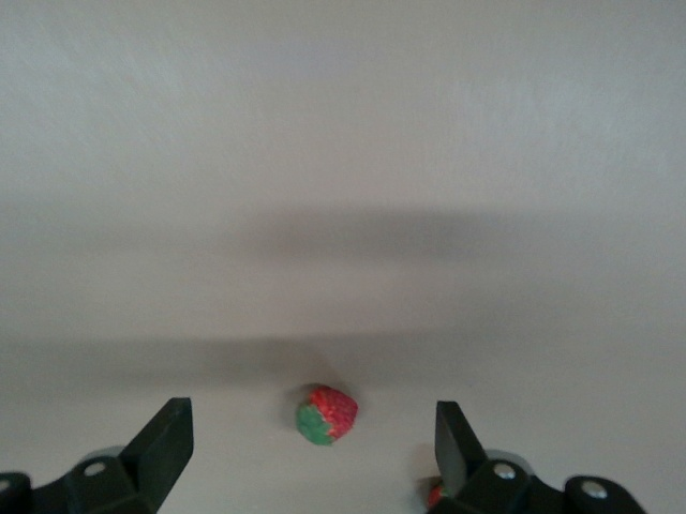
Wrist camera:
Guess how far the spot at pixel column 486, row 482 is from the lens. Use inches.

That's 3.9 inches.

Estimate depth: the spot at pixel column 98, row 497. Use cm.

Somewhere near 9.5 centimeters.

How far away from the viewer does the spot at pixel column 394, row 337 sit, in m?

Around 0.255 meters.

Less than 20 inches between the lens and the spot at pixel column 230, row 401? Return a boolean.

true

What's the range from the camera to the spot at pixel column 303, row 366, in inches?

9.8 inches from the camera.

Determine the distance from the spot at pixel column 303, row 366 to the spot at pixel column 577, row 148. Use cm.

~20.9 centimeters

